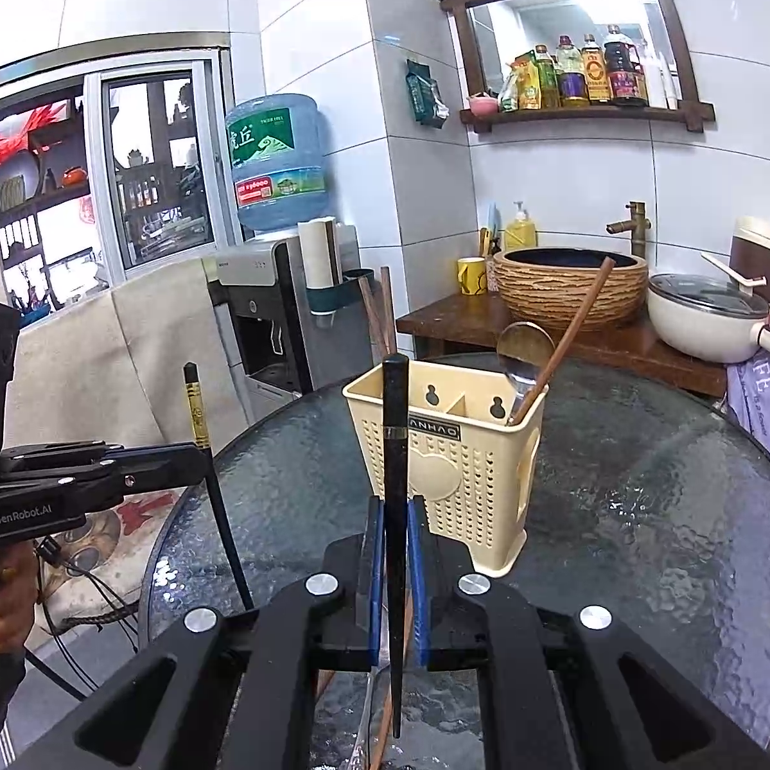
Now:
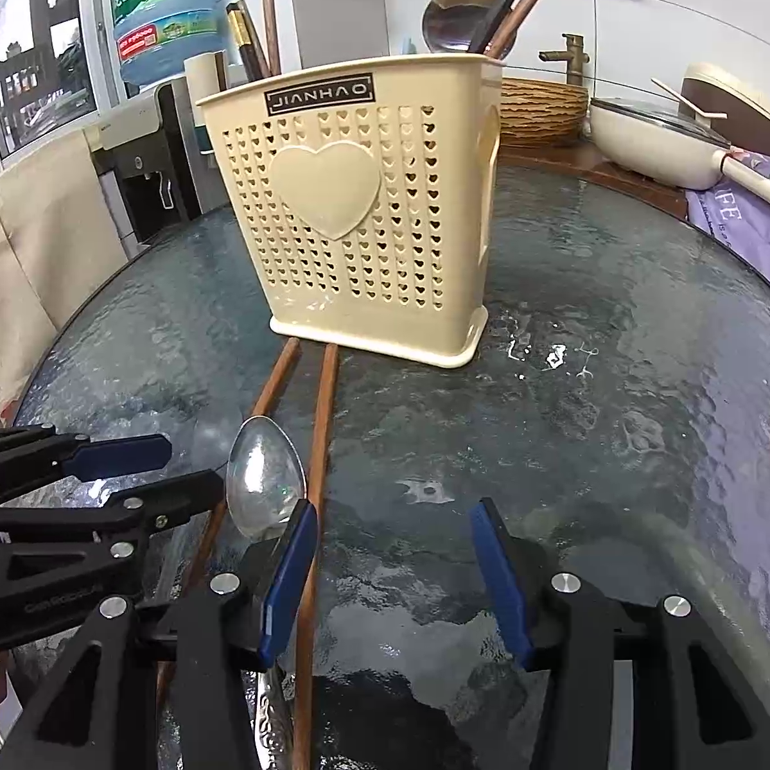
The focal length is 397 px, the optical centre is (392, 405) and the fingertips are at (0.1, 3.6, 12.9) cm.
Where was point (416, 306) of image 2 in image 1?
[476, 542]
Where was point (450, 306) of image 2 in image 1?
[497, 546]
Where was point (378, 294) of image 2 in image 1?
[454, 532]
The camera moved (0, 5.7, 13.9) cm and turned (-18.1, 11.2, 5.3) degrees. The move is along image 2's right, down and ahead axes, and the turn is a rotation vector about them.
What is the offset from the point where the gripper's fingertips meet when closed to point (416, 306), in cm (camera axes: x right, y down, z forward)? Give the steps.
Match in image 1: (476, 542)
Lens distortion: too large to triangulate
Depth by eye: about 19.2 cm
Right of the camera = (x - centre x) * depth / focal length = (416 - 392) * 19.2 / 397 = 1.2 cm
Down from the camera = (y - centre y) * depth / focal length = (306 - 405) * 19.2 / 397 = -4.8 cm
From the fingertips = (right, down, depth) - fingertips = (1.2, -4.8, 19.2) - (0.1, 3.6, 12.9) = (1.1, -8.4, 6.3) cm
Between the fingers? no
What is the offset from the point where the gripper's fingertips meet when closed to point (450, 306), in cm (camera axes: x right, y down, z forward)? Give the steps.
Match in image 1: (497, 546)
Lens distortion: too large to triangulate
Depth by eye: about 18.5 cm
Right of the camera = (x - centre x) * depth / focal length = (450 - 392) * 18.5 / 397 = 2.7 cm
Down from the camera = (y - centre y) * depth / focal length = (306 - 405) * 18.5 / 397 = -4.6 cm
From the fingertips = (right, down, depth) - fingertips = (2.7, -4.6, 18.5) - (0.1, 3.6, 12.9) = (2.6, -8.2, 5.6) cm
Between the fingers? no
